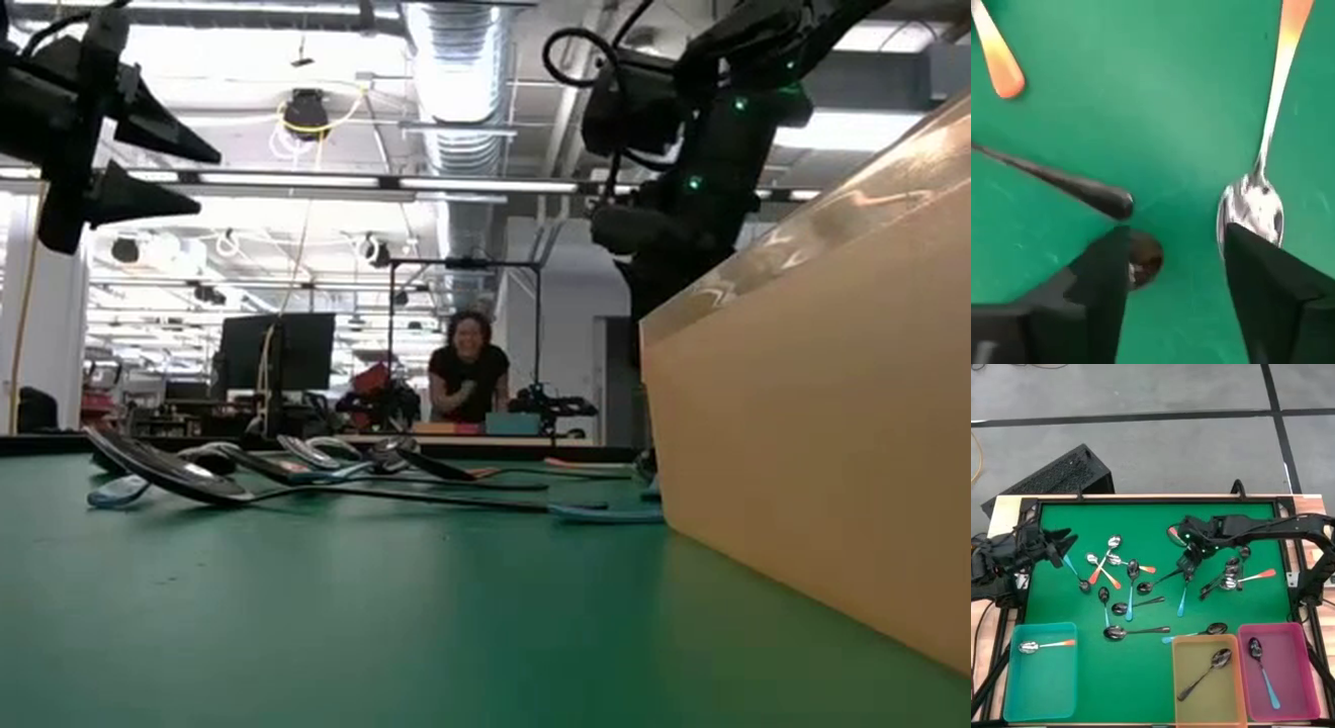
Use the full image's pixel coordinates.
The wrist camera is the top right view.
Q: Can you tell me the distance from the gripper's fingers to the orange-handled spoon @ (1267, 141)? [cm] A rough figure will do. Spell it out.
A: ten centimetres
